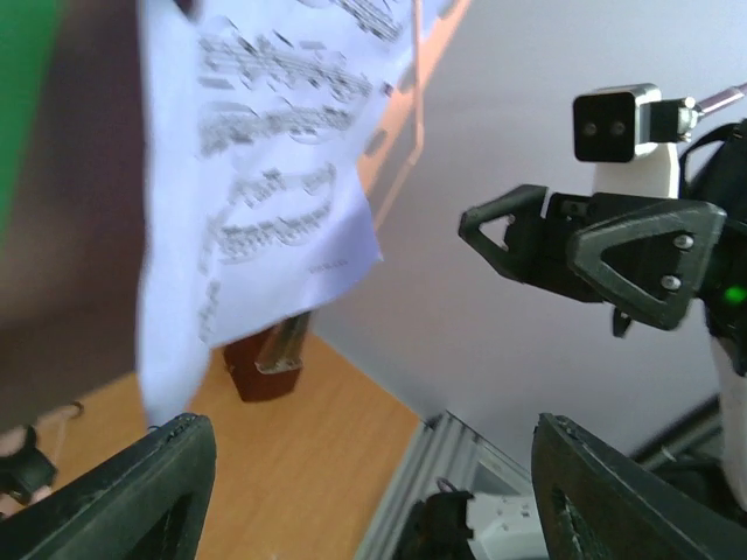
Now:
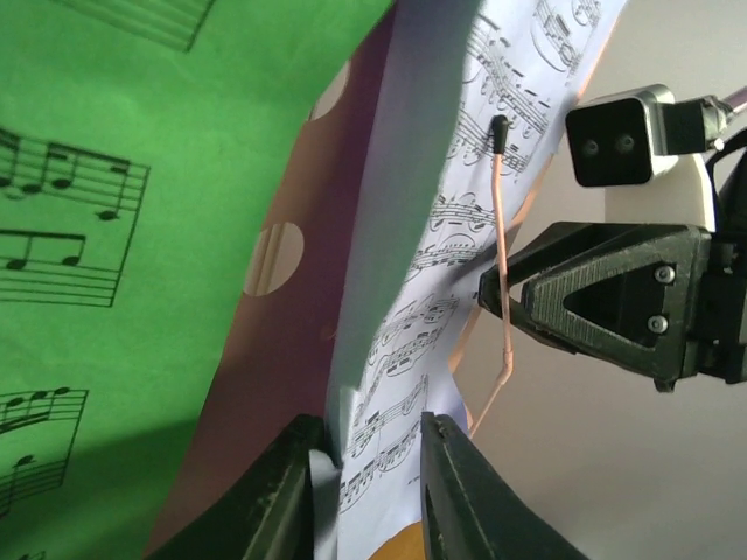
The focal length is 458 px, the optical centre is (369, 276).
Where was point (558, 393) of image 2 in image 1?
[461, 276]
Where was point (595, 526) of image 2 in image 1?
[477, 396]
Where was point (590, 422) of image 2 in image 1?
[485, 304]
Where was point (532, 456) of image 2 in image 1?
[431, 334]
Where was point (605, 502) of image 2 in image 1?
[488, 375]
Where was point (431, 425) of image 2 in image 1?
on the gripper
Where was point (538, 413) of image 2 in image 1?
[441, 294]
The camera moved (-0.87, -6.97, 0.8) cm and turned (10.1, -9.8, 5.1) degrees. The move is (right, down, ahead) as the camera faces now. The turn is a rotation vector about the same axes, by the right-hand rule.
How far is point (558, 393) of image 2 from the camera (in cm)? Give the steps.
Match in image 1: (461, 276)
Lens distortion: small
Corrected for the turn = (461, 276) rotated by (-10.1, 9.8, -5.1) degrees = (552, 347)
Disparity in y = 347 - 393 = -46 px
Pixels from centre = 347 - 276 = 71 px
Depth = (focal length · move down - pixels from centre · move ahead) / disparity = (458 · (-6.97) - 71 · 0.8) / (-46) = (-3192.26 - 56.8) / (-46) = -3249.06 / (-46) = 70.6 cm
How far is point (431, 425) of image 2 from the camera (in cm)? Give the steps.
Match in image 1: it moves with the camera, so can't triangulate
Estimated depth ≈ 8.4 cm
